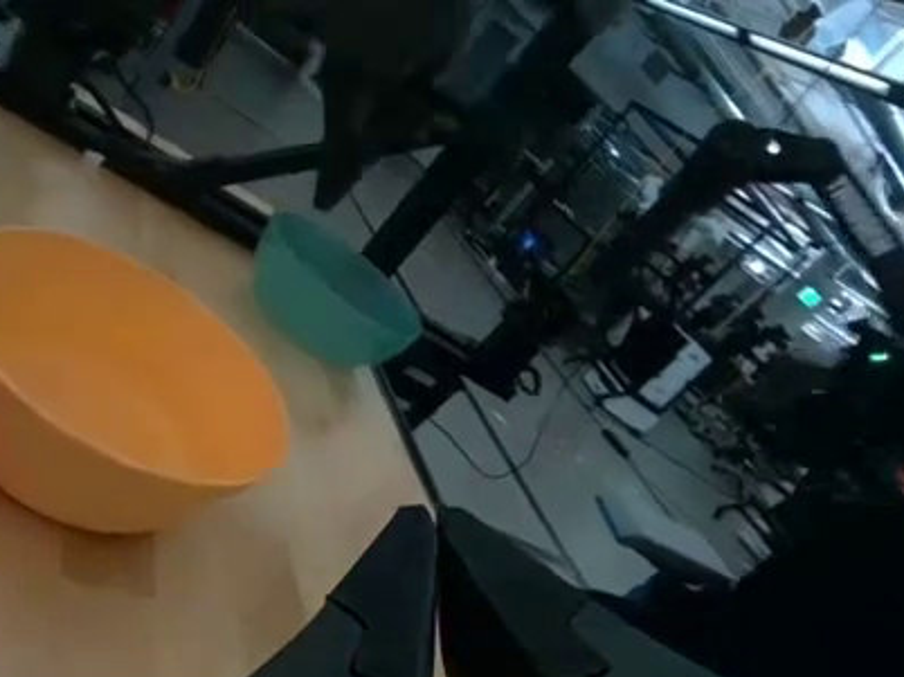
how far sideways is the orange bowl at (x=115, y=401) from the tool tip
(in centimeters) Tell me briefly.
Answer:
Approximately 15.4 cm to the left.
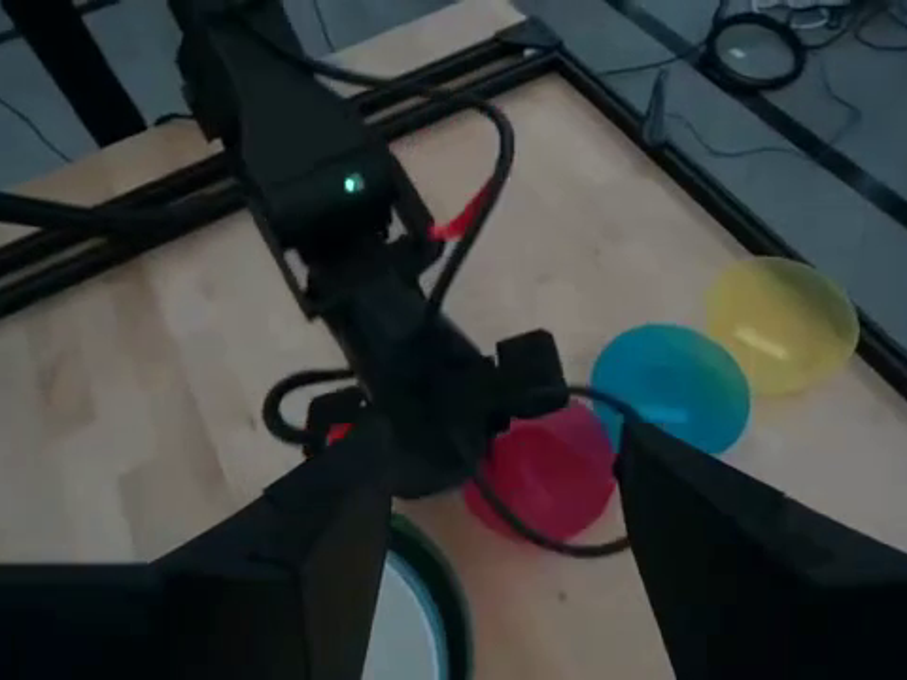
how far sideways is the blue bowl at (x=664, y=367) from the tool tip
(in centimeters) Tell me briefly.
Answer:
Approximately 17.4 cm to the right.
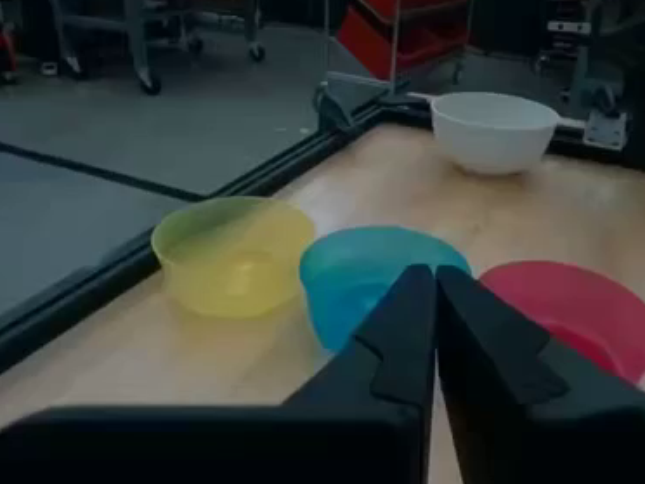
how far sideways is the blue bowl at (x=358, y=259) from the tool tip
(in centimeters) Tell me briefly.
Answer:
Approximately 3.4 cm to the left.
